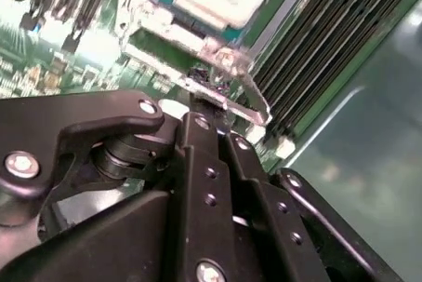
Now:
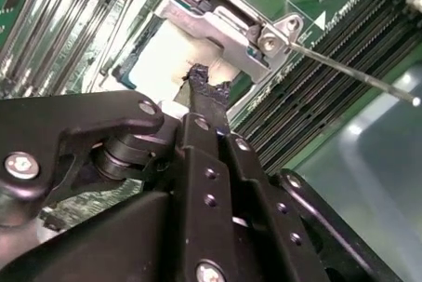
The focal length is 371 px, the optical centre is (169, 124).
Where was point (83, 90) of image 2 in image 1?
[119, 9]
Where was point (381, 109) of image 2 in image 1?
out of view
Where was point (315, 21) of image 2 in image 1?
out of view
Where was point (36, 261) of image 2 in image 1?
on the gripper
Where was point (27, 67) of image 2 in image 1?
out of view
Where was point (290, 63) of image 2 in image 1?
out of view
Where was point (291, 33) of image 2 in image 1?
out of view
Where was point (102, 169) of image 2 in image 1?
on the gripper
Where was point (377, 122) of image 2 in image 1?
out of view
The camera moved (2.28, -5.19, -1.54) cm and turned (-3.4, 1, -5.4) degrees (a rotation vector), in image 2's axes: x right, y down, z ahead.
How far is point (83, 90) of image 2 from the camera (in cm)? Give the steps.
Match in image 1: (119, 9)
Lens distortion: small
With the camera's turn undone = (119, 9) rotated by (3.4, -1, 5.4) degrees = (124, -21)
Parallax in y = -21 − 90 = -111 px
Pixels from centre = -21 − 124 = -145 px
Depth = (focal length × move down − pixels from centre × move ahead) / parallax = (371 × (-5.19) − (-145) × (-1.54)) / (-111) = (-1925.49 − 223.3) / (-111) = -2148.79 / (-111) = 19.4 cm
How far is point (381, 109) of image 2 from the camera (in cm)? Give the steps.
Match in image 1: out of view, so can't triangulate
Depth by eye ≈ 18.8 cm
